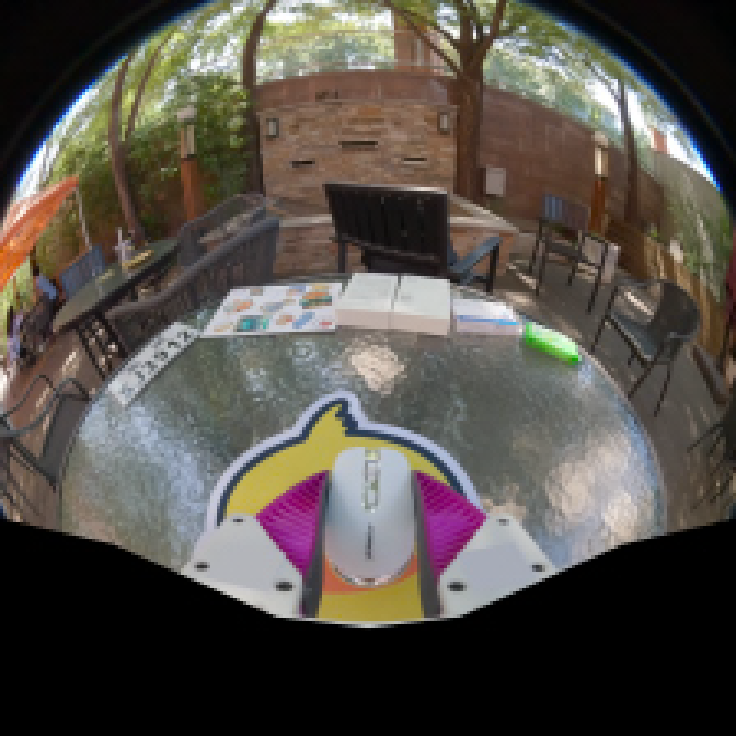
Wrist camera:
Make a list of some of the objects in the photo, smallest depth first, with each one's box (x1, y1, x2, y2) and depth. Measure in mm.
1. white box: [453, 299, 522, 335]; 380 mm
2. white box: [391, 276, 450, 335]; 384 mm
3. white box: [335, 273, 398, 329]; 388 mm
4. sticker sheet: [200, 283, 342, 338]; 426 mm
5. black metal chair: [105, 217, 279, 352]; 666 mm
6. black metal chair: [325, 181, 503, 292]; 838 mm
7. black metal chair: [529, 194, 608, 312]; 1864 mm

